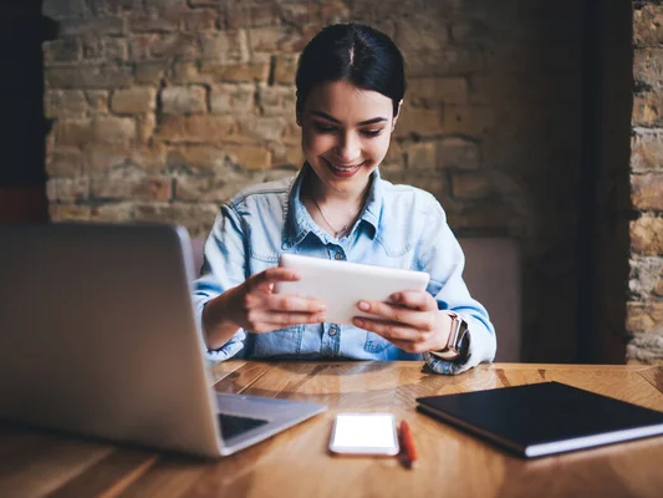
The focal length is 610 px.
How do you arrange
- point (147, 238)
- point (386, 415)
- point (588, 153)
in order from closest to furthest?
point (147, 238), point (386, 415), point (588, 153)

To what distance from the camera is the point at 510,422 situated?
2.47 feet

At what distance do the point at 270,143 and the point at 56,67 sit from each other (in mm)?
844

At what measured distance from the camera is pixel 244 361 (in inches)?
47.9

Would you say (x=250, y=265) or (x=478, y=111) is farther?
(x=478, y=111)

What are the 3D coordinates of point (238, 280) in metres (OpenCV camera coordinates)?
(-0.22, 0.07, 1.43)

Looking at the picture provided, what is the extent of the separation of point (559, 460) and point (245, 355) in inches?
37.4

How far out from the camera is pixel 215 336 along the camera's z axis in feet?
3.73

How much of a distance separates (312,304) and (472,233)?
1.23 metres

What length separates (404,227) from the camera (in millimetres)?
1503

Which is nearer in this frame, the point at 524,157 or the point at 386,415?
the point at 386,415

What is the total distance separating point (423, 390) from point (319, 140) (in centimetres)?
65

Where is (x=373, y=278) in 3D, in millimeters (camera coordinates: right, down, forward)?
(63, 44, 908)

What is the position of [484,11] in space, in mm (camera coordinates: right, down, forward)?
(506, -784, 2010)

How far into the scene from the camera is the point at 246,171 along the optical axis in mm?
2139

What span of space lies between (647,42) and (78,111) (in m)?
1.85

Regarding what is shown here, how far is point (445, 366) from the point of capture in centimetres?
109

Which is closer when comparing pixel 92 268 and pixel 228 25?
pixel 92 268

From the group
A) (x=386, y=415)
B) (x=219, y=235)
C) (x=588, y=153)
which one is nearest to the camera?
(x=386, y=415)

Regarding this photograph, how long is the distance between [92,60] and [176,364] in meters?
1.92

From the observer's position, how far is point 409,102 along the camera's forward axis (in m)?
2.05

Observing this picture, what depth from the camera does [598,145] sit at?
1.89m

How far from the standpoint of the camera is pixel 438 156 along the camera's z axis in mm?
2050
